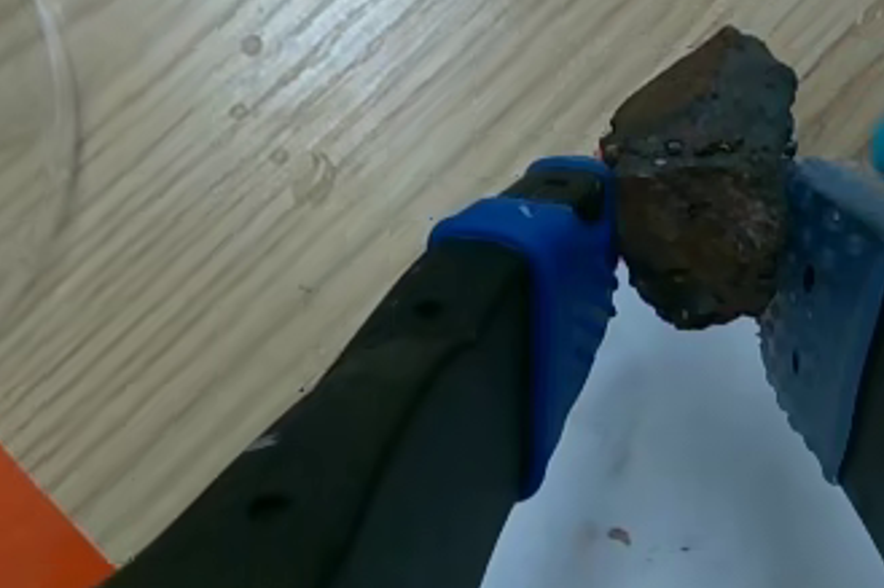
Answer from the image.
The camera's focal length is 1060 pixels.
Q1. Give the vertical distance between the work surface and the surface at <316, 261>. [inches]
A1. 0.0 in

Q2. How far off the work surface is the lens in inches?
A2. 6.5 in

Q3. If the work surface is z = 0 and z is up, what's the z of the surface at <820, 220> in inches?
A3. 2.0 in

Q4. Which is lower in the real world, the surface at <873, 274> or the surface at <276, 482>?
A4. the surface at <873, 274>

